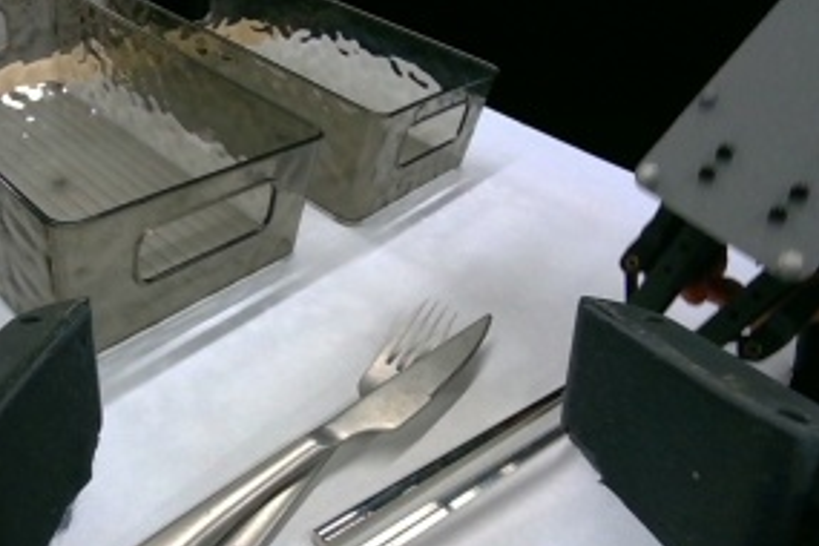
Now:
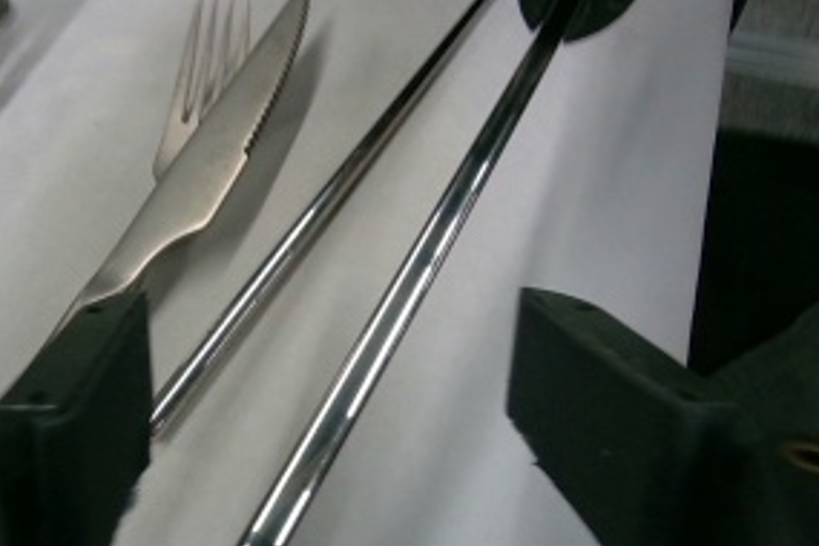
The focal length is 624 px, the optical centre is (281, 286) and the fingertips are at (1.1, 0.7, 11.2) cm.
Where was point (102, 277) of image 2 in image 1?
[322, 431]
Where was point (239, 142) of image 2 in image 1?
[427, 389]
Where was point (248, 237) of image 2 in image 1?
[410, 450]
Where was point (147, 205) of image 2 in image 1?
[361, 401]
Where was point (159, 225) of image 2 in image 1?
[365, 415]
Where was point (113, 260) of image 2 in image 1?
[331, 424]
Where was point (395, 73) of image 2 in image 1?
[525, 390]
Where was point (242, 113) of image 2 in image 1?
[433, 373]
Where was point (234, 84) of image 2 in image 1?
[430, 355]
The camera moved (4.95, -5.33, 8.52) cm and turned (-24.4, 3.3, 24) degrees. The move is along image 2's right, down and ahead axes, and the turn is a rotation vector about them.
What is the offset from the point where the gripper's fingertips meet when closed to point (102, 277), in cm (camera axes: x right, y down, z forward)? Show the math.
In image 1: (322, 431)
Lens distortion: small
Without the rotation = (322, 431) rotated by (24.4, -3.3, -24) degrees = (286, 147)
Disparity in x = 286 − 102 = 184 px
Pixels from centre = 286 − 281 = 5 px
Depth = (focal length × move right − pixels from centre × move ahead) ÷ disparity = (624 × 4.95 − 5 × 8.52) ÷ 184 = (3088.8 − 42.6) ÷ 184 = 3046.2 ÷ 184 = 16.6 cm
Right of the camera = (x − centre x) × depth ÷ focal length = (102 − 281) × 16.6 ÷ 624 = -4.8 cm
Down from the camera = (y − centre y) × depth ÷ focal length = (277 − 286) × 16.6 ÷ 624 = -0.2 cm
From the fingertips = (right, down, depth) − fingertips = (-4.8, -0.2, 16.6) − (1.1, 0.7, 11.2) = (-5.9, -0.9, 5.4) cm
Is that point where the fingertips would close? no
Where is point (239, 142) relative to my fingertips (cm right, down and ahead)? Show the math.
In image 1: (427, 389)
Lens distortion: small
Without the rotation = (427, 389) rotated by (24.4, -3.3, -24) degrees = (368, 63)
Disparity in x = 368 − 239 = 129 px
Pixels from centre = 368 − 281 = 87 px
Depth = (focal length × move right − pixels from centre × move ahead) ÷ disparity = (624 × 4.95 − 87 × 8.52) ÷ 129 = (3088.8 − 741.24) ÷ 129 = 2347.56 ÷ 129 = 18.2 cm
Right of the camera = (x − centre x) × depth ÷ focal length = (239 − 281) × 18.2 ÷ 624 = -1.2 cm
Down from the camera = (y − centre y) × depth ÷ focal length = (142 − 286) × 18.2 ÷ 624 = -4.2 cm
From the fingertips = (right, down, depth) − fingertips = (-1.2, -4.2, 18.2) − (1.1, 0.7, 11.2) = (-2.3, -4.9, 7.0) cm
Is that point where the fingertips would close? no
